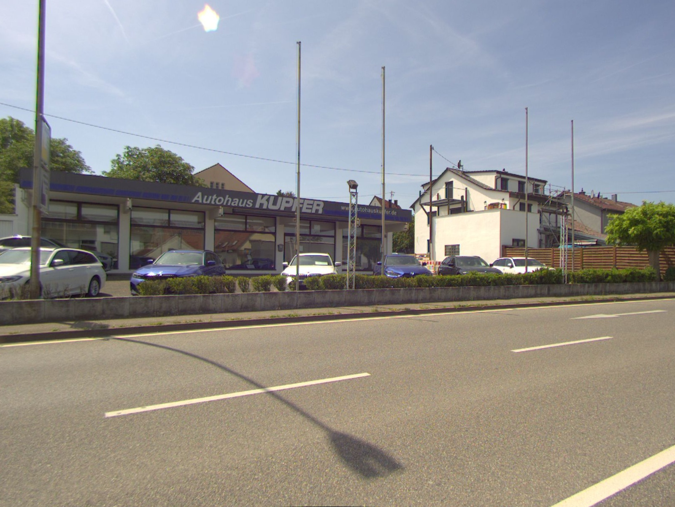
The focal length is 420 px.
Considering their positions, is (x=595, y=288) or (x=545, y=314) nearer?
(x=545, y=314)

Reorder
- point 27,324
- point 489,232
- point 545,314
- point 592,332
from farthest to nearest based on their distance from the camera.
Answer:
point 489,232 → point 545,314 → point 592,332 → point 27,324

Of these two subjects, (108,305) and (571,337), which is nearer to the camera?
(571,337)

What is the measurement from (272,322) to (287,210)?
14030 mm

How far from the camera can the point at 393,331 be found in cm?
814

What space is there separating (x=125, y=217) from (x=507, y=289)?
667 inches

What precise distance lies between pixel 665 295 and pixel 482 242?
15.5 m

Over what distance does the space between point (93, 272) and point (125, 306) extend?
16.0ft

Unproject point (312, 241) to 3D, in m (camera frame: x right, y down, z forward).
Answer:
(-1.79, -0.78, 29.25)

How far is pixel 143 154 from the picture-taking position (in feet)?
139

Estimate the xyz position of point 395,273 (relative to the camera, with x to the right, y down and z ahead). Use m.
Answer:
(1.84, 0.62, 13.16)

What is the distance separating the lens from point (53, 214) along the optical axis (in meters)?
18.4

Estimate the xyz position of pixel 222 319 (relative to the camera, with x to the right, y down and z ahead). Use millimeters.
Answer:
(-2385, 1324, 8591)

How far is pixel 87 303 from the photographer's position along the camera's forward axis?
848cm

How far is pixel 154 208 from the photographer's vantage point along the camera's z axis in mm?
20523

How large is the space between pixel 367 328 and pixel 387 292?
14.6ft

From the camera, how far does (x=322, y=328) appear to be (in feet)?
27.4

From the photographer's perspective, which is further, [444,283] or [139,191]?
[139,191]

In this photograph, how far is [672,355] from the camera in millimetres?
6568

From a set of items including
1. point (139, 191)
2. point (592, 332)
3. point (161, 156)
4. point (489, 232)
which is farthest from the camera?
point (161, 156)

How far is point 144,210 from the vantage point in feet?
66.5

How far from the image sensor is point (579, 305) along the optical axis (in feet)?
42.8

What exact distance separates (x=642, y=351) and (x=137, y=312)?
376 inches
